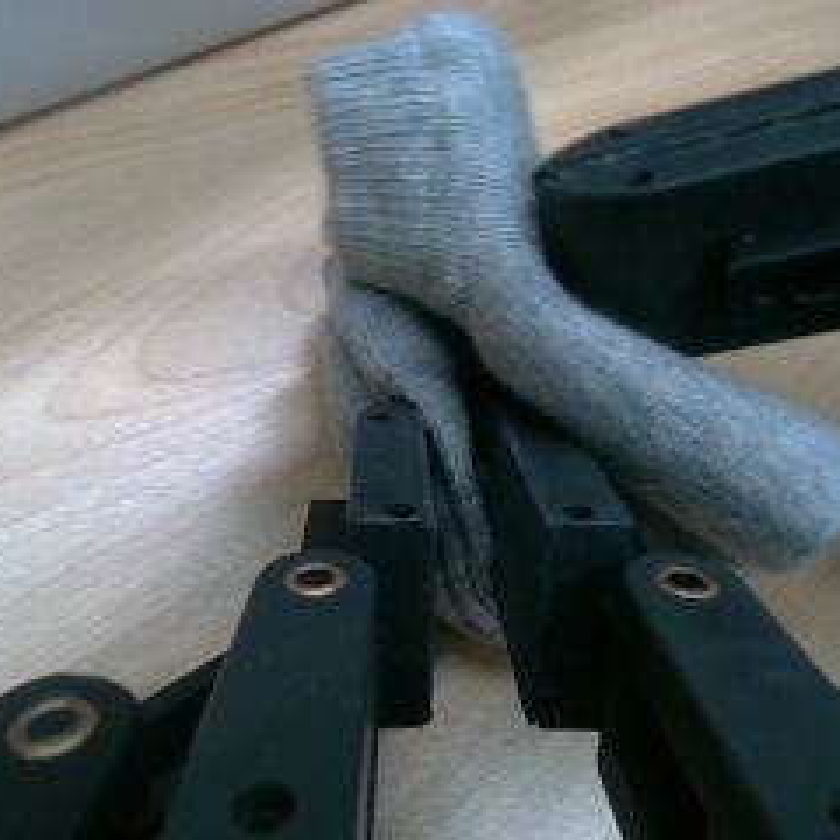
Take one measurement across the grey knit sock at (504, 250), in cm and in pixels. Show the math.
Physical size ≈ 7.1 cm
Edge pixels: (330, 56), (789, 566)
Size in the image = √((789 - 330)² + (566 - 56)²) = 686 px
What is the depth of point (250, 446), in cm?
11.9
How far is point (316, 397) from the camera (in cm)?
12.8
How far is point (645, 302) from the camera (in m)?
0.080
